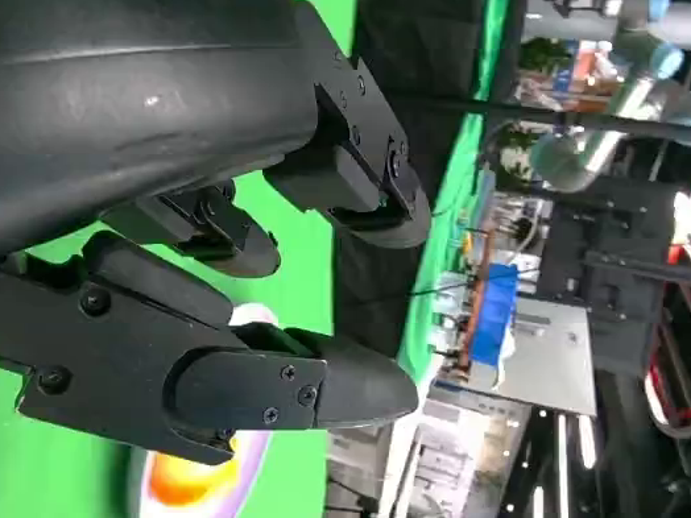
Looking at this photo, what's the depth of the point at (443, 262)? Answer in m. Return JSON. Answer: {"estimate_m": 1.16}
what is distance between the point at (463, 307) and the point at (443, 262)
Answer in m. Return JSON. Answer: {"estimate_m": 0.14}
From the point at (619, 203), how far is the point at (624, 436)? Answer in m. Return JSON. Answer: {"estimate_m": 3.39}
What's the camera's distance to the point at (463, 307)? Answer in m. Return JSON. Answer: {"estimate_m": 1.23}
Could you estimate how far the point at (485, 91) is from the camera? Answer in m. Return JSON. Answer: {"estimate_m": 1.03}
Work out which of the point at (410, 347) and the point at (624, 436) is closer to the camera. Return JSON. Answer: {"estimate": "point at (410, 347)"}
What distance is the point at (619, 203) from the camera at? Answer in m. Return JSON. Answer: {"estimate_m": 2.55}
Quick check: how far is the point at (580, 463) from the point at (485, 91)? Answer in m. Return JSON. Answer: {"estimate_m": 5.53}
